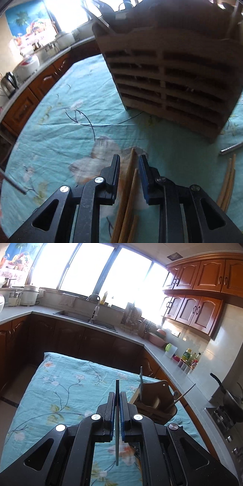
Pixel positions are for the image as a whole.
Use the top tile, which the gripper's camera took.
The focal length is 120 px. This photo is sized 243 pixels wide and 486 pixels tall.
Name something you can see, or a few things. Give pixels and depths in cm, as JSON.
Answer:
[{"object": "table", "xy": [80, 104], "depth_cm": 22.7}, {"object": "utensil holder", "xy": [179, 78], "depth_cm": 8.5}, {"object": "tablecloth", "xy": [65, 130], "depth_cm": 19.0}]

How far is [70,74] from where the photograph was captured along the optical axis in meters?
0.394

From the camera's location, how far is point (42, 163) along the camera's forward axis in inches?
6.25

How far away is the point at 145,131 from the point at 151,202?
9.4 cm

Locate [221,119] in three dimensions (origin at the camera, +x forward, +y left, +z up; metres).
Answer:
(0.079, -0.095, 0.003)

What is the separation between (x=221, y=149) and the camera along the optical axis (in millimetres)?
95

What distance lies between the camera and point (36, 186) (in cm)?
13.2

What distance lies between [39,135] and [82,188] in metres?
0.214

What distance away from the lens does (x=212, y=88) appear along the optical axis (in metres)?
0.068

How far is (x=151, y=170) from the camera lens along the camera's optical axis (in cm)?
8.5

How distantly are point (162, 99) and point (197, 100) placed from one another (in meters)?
0.039

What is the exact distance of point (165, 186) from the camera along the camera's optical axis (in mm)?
66

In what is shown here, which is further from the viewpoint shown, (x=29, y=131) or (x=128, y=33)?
(x=29, y=131)

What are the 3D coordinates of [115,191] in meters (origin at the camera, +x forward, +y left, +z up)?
(0.071, 0.005, -0.049)

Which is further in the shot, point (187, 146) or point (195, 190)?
point (187, 146)

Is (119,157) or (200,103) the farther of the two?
(119,157)

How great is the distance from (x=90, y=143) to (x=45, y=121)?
0.164 m

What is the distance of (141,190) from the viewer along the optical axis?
101 mm
